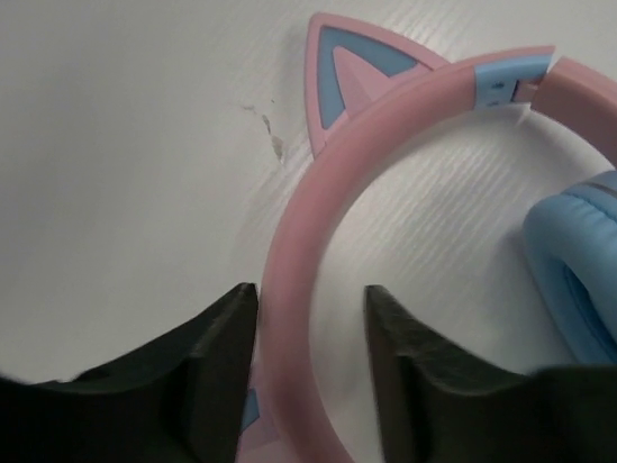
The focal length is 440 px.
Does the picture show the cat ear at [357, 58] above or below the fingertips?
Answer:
Above.
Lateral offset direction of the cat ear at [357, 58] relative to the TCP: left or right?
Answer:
Right.
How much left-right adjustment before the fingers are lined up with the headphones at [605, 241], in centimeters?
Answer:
Right by 7.2 cm.
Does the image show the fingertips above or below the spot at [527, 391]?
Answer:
Above.
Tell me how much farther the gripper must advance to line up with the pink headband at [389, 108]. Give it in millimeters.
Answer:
39 mm.
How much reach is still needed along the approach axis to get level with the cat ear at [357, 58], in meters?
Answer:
0.056 m.
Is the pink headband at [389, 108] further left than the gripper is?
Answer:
No.
